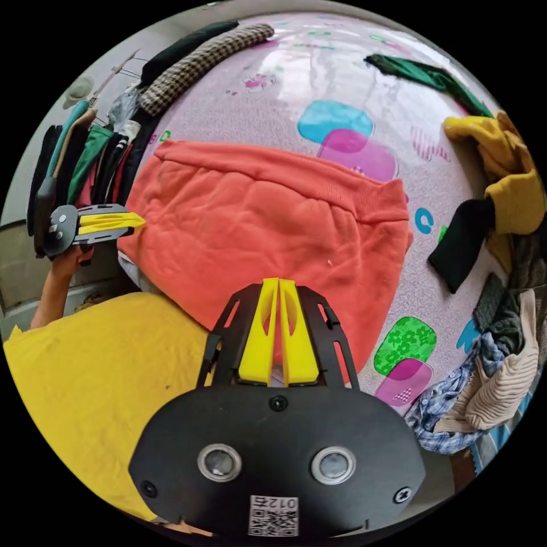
Work out how far the spot at pixel (313, 372) is from the camera's viewpoint. [centimeters] Just the number. -> 6.0
The spot at pixel (337, 144) is how far from the camera? [centimeters] Just the number. -> 21.1
Is the spot at pixel (336, 214) at a shallower depth than the spot at pixel (200, 233)? Write 1 for yes and 0 for no. -> 1
How far is the spot at pixel (399, 252) from me, looking through this camera? [centimeters] Just the number. -> 16.6
Would you say the spot at pixel (221, 187) lies more than 50cm from where the camera is? Write 1 for yes and 0 for no. -> 0
The spot at pixel (344, 247) is how far from the camera? [centimeters] Just the number. -> 20.0
I'm wondering how far the spot at pixel (399, 252) is from the spot at pixel (313, 372). [centimeters] Just the number. -> 19.3
